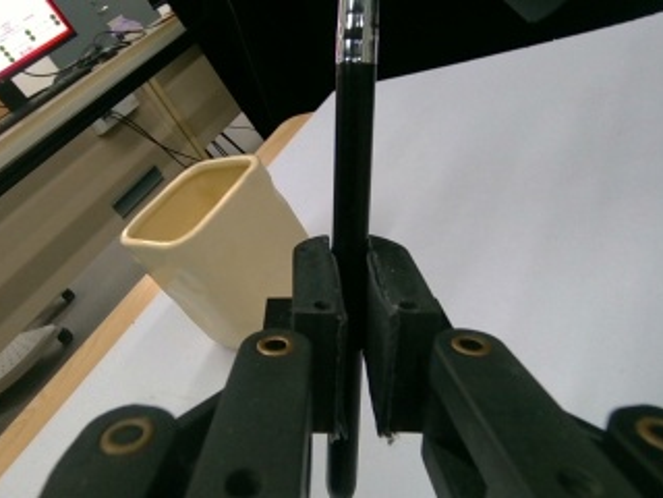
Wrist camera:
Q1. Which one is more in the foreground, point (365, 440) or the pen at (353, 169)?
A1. the pen at (353, 169)

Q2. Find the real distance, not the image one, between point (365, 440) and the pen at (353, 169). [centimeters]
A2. around 18.1 centimeters

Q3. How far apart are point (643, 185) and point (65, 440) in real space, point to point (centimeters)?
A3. around 42.7 centimeters

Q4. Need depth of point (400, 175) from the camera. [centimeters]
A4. around 38.9 centimeters

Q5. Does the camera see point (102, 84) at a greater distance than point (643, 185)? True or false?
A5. true

